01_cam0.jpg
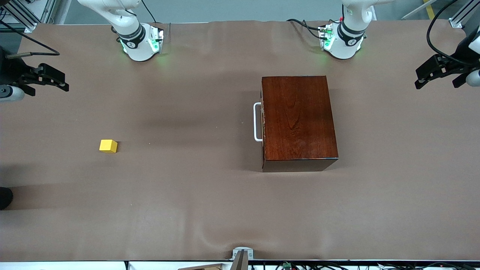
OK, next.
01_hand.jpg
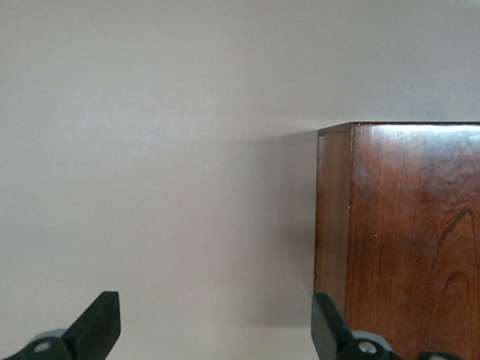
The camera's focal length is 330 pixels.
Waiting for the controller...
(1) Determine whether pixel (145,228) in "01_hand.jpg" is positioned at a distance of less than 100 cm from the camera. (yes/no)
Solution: yes
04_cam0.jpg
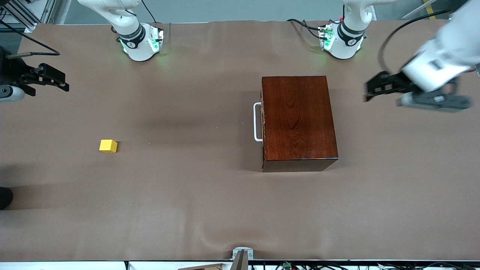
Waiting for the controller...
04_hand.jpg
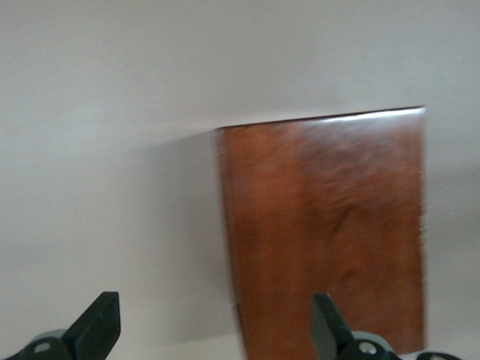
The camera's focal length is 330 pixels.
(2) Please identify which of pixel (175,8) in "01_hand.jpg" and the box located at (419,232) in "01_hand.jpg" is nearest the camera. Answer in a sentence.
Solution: The box located at (419,232) in "01_hand.jpg" is closer.
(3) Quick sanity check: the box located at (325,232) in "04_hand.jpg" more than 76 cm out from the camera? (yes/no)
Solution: no
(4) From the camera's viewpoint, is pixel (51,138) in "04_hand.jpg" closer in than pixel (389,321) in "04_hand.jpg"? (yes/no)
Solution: no
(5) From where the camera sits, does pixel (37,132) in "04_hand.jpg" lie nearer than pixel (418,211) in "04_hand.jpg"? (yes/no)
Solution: no
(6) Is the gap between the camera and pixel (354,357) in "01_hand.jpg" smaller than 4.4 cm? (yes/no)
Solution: no
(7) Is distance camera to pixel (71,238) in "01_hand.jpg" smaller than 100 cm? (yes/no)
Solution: yes
